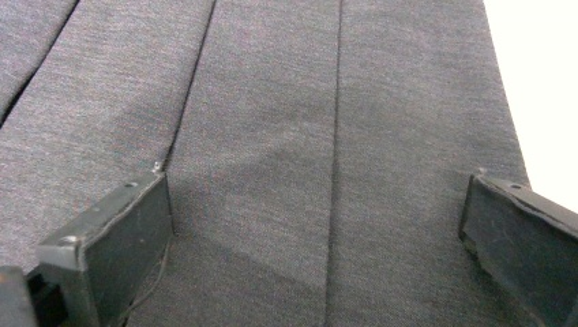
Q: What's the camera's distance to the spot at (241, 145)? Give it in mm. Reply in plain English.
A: The camera is separated from the spot at (241, 145) by 97 mm.
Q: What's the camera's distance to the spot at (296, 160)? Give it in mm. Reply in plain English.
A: The camera is separated from the spot at (296, 160) by 96 mm.
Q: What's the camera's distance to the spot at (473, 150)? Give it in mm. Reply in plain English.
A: The camera is separated from the spot at (473, 150) by 100 mm.
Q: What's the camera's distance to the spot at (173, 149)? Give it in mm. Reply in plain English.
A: The camera is separated from the spot at (173, 149) by 96 mm.
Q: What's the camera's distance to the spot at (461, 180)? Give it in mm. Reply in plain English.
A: The camera is separated from the spot at (461, 180) by 96 mm.
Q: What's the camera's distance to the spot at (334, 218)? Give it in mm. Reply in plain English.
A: The camera is separated from the spot at (334, 218) by 91 mm.
